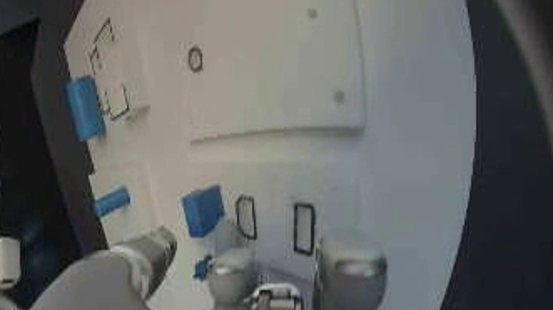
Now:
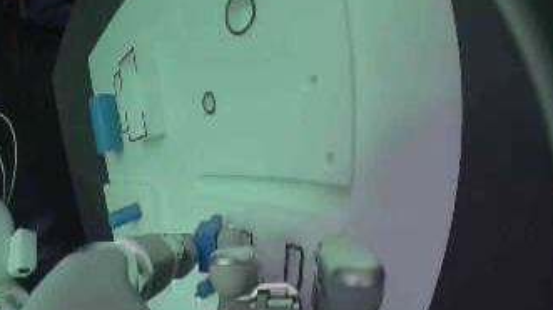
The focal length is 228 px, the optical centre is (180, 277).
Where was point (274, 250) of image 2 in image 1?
[281, 214]
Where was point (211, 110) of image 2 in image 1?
[198, 68]
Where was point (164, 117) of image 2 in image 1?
[147, 86]
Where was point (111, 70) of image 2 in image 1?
[87, 50]
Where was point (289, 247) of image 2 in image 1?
[298, 206]
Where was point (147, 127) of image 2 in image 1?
[129, 101]
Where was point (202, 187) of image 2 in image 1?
[194, 155]
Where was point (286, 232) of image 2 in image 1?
[293, 189]
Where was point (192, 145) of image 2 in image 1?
[180, 110]
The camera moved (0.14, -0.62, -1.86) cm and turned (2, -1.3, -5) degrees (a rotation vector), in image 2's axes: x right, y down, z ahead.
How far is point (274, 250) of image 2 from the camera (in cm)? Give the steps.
Same point in image 1: (281, 214)
Lens distortion: too large to triangulate
Depth ~ 13.5 cm
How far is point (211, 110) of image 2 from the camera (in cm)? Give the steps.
Same point in image 1: (198, 68)
Lens distortion: too large to triangulate
Depth ~ 13.6 cm
